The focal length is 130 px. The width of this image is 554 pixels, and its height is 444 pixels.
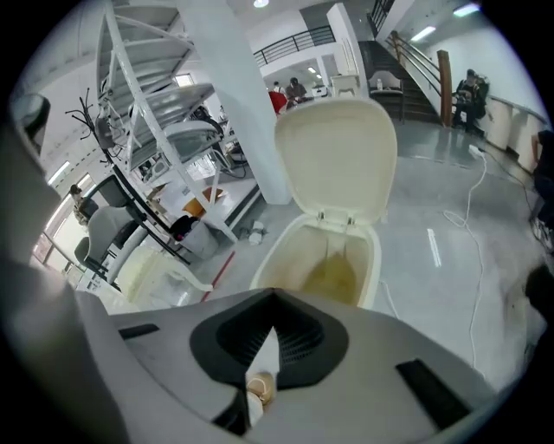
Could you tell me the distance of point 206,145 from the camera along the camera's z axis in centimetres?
67.0

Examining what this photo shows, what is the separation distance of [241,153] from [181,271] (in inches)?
41.08

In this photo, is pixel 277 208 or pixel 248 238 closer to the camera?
pixel 248 238

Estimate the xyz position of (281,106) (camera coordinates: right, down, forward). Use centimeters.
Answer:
(8.3, -188.3, 173.5)

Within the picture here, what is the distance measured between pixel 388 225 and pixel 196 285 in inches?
43.21

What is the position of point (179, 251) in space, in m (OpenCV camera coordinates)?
(-0.911, 0.279, 1.049)

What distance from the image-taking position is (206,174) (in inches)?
59.07

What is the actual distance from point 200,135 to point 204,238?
64.0cm

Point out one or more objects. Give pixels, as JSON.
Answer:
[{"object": "lid", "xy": [338, 157]}]

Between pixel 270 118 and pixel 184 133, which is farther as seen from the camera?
pixel 270 118

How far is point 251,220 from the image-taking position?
1019 mm

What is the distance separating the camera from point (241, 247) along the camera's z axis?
0.858m

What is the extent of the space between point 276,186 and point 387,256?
0.815 m

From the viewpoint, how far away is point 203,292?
0.701 meters

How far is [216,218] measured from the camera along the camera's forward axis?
0.753 meters

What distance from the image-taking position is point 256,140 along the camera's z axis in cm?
73.3

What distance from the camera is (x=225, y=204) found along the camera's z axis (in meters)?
0.973
